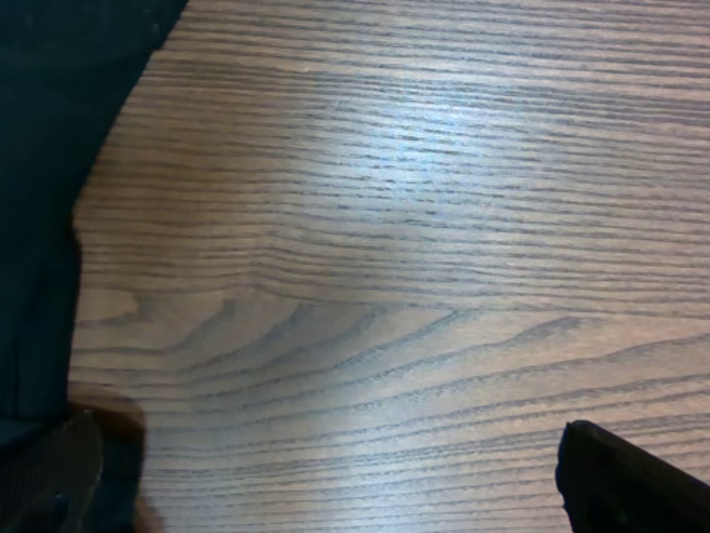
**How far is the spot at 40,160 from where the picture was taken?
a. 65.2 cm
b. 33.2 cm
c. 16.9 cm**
c. 16.9 cm

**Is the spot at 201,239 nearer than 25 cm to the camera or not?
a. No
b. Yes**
b. Yes

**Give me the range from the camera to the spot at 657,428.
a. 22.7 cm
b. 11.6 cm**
a. 22.7 cm

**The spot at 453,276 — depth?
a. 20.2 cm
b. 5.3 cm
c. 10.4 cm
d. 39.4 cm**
a. 20.2 cm

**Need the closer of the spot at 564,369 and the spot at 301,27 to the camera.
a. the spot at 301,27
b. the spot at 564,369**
a. the spot at 301,27

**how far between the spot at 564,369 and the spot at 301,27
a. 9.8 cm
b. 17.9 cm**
b. 17.9 cm

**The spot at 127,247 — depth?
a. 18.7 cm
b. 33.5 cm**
a. 18.7 cm

